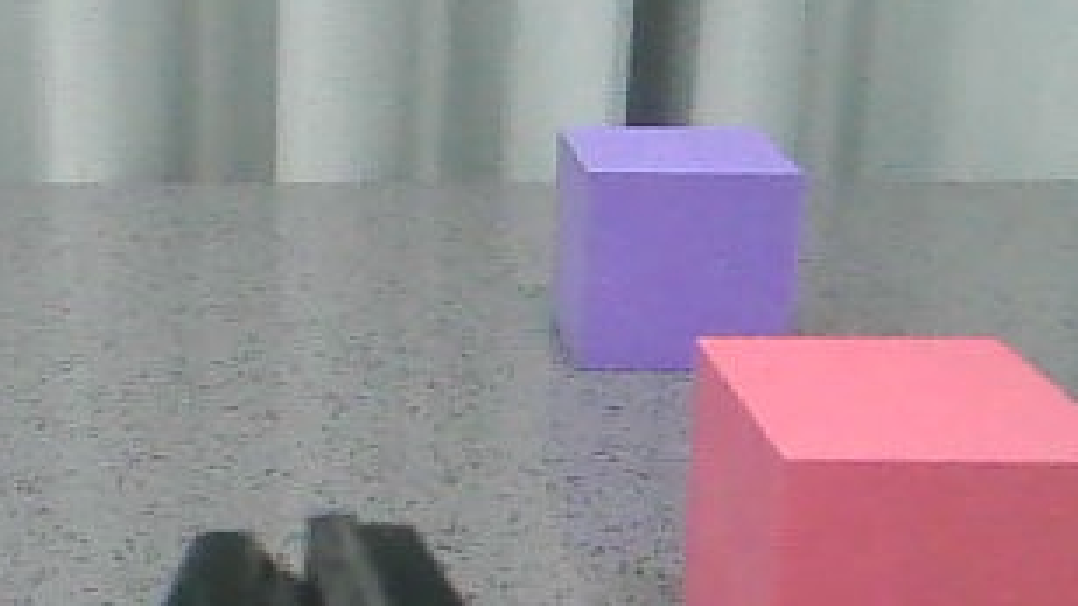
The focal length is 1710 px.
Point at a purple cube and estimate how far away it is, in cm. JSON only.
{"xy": [680, 215], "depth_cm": 48.0}
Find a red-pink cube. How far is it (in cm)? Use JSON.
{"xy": [911, 513], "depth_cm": 28.7}
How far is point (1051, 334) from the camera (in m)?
0.529
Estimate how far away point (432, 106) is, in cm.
73.6
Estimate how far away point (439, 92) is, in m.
0.735
